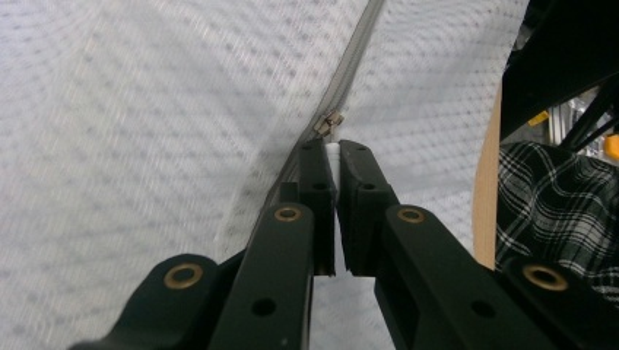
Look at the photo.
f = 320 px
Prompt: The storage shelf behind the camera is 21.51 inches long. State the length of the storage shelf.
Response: The storage shelf is 21.51 inches long.

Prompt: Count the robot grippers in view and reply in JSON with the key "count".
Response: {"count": 1}

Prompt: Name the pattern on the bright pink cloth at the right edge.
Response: The cloth is black and white, with a plaid pattern.

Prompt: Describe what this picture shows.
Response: A black two-fingered gripper reaches toward a zipper on white textured fabric, with dark checked cloth and some clutter off to the right.

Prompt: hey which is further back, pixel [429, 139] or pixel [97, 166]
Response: pixel [429, 139]

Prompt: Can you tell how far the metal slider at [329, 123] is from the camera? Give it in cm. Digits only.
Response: 14

